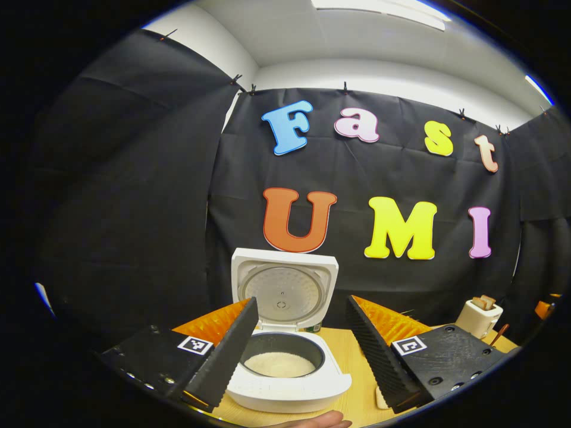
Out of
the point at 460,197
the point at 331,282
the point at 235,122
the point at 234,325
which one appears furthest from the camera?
the point at 235,122

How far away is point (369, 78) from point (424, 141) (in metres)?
0.590

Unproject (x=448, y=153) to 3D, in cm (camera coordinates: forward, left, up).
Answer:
(63.4, -78.7, 35.2)

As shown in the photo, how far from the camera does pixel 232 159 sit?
831mm

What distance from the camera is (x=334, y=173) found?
772 mm

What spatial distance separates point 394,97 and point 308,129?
1.801 ft

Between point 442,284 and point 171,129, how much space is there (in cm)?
134.7

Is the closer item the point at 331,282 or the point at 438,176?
the point at 331,282

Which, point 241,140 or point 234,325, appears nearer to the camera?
point 234,325

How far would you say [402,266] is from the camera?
656mm

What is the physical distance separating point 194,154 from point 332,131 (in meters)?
0.626

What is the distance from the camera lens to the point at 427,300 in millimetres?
579

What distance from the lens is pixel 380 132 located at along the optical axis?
0.741 metres

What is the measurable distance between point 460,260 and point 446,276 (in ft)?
0.360

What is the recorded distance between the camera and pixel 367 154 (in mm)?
749

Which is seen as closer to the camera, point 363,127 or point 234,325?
point 234,325

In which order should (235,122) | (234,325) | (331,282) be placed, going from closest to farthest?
(234,325) < (331,282) < (235,122)

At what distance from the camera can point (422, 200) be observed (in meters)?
0.673

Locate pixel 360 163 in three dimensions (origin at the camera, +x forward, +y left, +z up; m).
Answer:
(0.755, -0.319, 0.255)

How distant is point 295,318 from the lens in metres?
0.397

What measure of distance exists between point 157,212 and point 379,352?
73.5cm

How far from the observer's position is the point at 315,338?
14.57 inches

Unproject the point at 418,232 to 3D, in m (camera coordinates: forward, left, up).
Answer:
(0.658, -0.558, -0.087)
